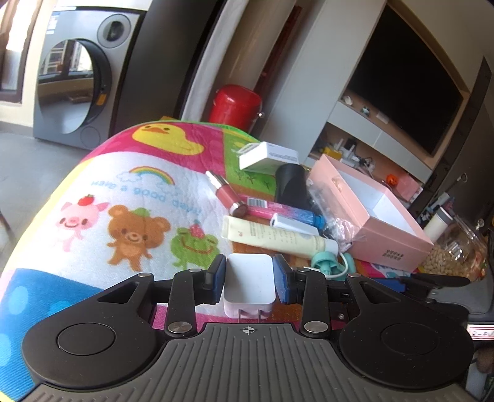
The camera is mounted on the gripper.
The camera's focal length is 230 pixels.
Q: To make the centring error on the washing machine at (77,83) worse, should the camera be rotated right or left?
A: right
Q: If the open pink box at (383,223) slid sideways at a constant speed, which way, left or right, would get it out of the photo later?
A: left
Q: In a y-up frame laid over the photo, is the y component of the offset vector from the black cylinder at (290,186) toward the white plug adapter positive or negative?
A: negative
Q: After turning this image 90 degrees to the right, is the washing machine at (77,83) in the bottom or top half?
A: top
